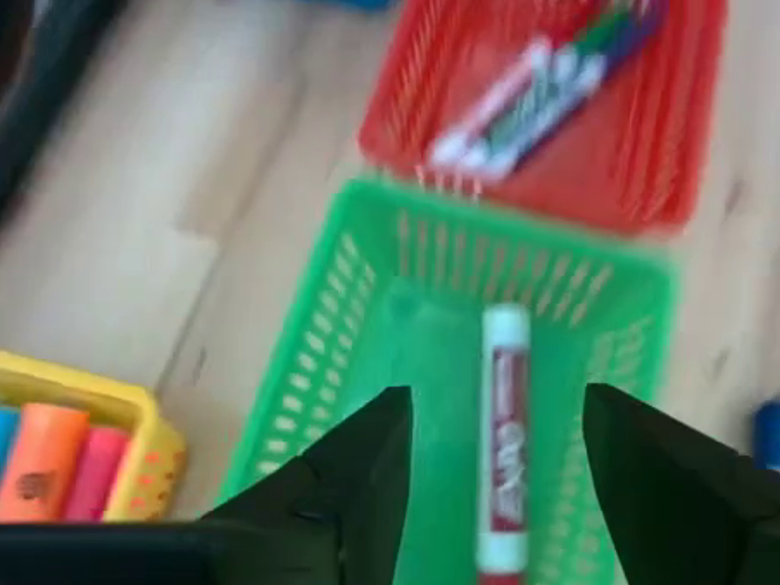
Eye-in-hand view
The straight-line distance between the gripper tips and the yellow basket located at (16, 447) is seventeen centimetres.
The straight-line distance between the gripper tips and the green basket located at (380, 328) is twelve centimetres.
